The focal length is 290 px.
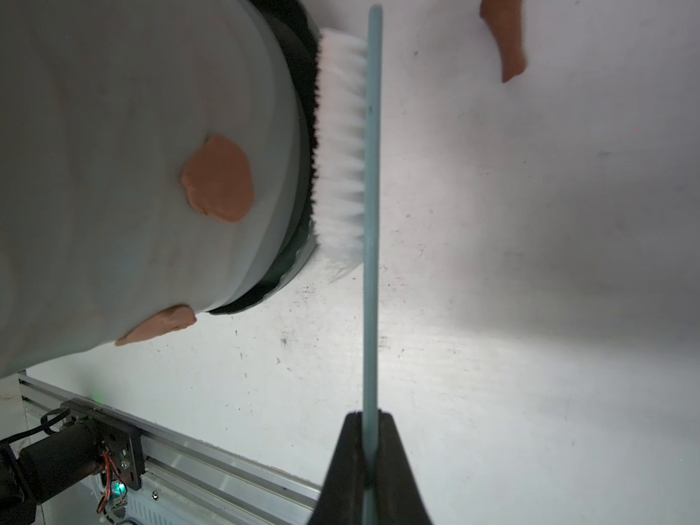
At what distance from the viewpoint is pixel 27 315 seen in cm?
9.0

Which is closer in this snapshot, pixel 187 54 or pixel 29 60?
pixel 29 60

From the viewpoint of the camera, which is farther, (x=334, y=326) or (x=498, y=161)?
(x=334, y=326)

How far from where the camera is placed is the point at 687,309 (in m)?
0.11

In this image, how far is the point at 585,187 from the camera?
0.12m

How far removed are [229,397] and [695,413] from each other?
291mm

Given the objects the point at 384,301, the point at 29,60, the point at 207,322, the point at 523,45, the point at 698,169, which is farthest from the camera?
the point at 207,322

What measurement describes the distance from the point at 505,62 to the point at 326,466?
256 millimetres

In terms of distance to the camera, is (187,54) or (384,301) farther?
(384,301)

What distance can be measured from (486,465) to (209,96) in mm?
215

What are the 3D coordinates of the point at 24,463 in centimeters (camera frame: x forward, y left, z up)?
(32.9, 34.7, -20.0)

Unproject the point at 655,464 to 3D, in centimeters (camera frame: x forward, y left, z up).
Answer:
(12.5, -13.6, -8.4)

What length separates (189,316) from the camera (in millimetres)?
150

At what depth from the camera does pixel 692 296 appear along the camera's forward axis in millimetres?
113

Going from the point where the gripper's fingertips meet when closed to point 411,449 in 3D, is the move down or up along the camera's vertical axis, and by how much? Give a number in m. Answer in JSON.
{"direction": "down", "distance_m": 0.058}

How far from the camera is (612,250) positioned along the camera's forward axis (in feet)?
0.40

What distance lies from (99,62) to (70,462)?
447 millimetres

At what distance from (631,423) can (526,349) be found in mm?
50

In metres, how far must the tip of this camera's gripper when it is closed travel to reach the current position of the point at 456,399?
0.09

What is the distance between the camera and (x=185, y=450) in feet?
1.00

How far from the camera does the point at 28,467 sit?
0.33 meters

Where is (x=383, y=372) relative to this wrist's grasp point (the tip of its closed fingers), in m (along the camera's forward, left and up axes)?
(0.089, -0.017, -0.014)

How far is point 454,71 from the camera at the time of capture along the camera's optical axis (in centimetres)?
14.4

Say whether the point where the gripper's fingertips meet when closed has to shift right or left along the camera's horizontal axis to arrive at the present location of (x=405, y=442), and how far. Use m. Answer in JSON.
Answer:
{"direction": "right", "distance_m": 0.031}

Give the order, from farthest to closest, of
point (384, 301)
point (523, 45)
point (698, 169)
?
point (384, 301) → point (523, 45) → point (698, 169)

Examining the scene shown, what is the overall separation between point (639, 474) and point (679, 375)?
1.87 inches

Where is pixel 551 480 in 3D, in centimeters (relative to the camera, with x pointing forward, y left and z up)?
(14.6, -10.3, -10.4)
